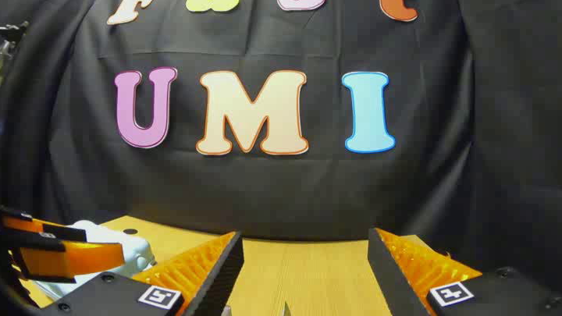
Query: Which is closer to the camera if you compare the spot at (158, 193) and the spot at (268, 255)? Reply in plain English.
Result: The spot at (268, 255).
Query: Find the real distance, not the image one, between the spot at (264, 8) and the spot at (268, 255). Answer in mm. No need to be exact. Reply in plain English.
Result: About 975 mm apart.
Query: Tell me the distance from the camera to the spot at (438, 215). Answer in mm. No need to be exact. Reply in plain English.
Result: Approximately 760 mm.
